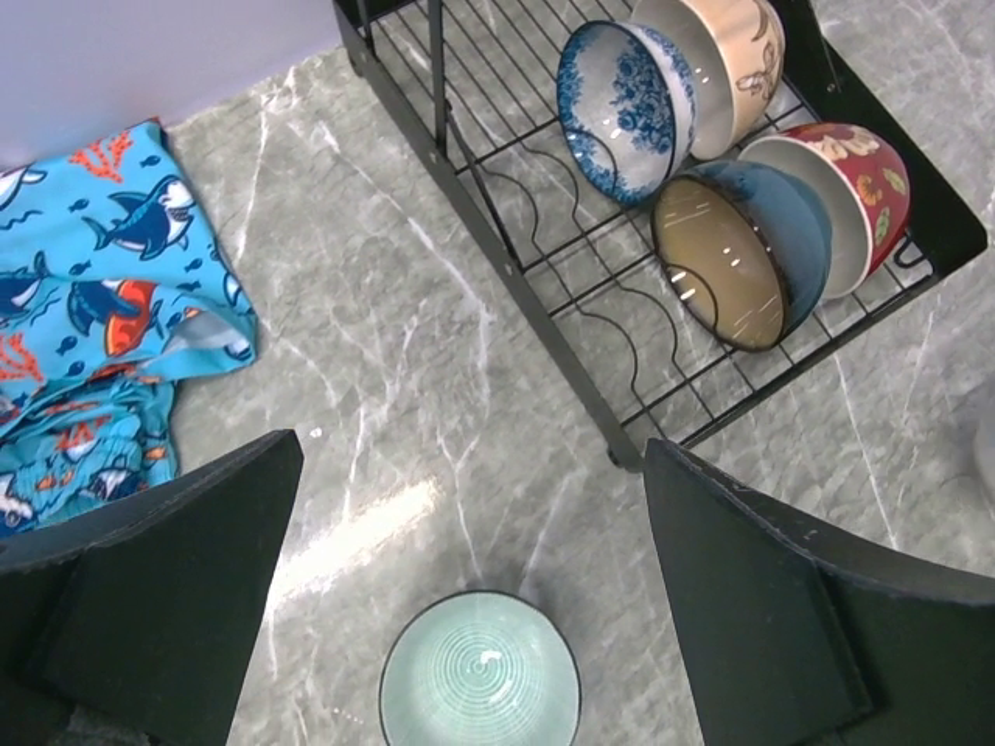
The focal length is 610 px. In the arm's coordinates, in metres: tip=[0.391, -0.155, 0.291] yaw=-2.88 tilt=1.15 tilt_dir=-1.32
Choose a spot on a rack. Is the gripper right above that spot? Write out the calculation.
Rack: pixel (460, 70)
Going straight down, the gripper lands at: (477, 509)
Error right in the image ≈ -0.019 m
Error up in the image ≈ 0.346 m
Image right, in the arm's axes = (cos(yaw), sin(yaw)) = (cos(-2.88), sin(-2.88)) = (-0.966, -0.259)
Image up, in the arm's axes = (-sin(yaw), cos(yaw)) = (0.259, -0.966)
Move = error right × image right + error up × image up = -0.019 × (-0.966, -0.259) + 0.346 × (0.259, -0.966) = (0.108, -0.329) m
Target = tip + move = (0.391, -0.155) + (0.108, -0.329) = (0.499, -0.484) m
Length of the move = √(0.108² + (-0.329)²) = 0.346 m
Lined up (within 0.02 m)? 0.346 ≥ 0.02, so no
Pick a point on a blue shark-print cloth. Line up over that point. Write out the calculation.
Blue shark-print cloth: pixel (126, 303)
Going straight down, the gripper lands at: (477, 509)
Error right in the image ≈ -0.239 m
Error up in the image ≈ 0.131 m
Image right, in the arm's axes = (cos(yaw), sin(yaw)) = (cos(-2.88), sin(-2.88)) = (-0.966, -0.259)
Image up, in the arm's axes = (-sin(yaw), cos(yaw)) = (0.259, -0.966)
Move = error right × image right + error up × image up = -0.239 × (-0.966, -0.259) + 0.131 × (0.259, -0.966) = (0.265, -0.065) m
Target = tip + move = (0.391, -0.155) + (0.265, -0.065) = (0.656, -0.220) m
Length of the move = √(0.265² + (-0.065)²) = 0.273 m
Lined up already (within 0.02 m)? 0.273 ≥ 0.02, so no
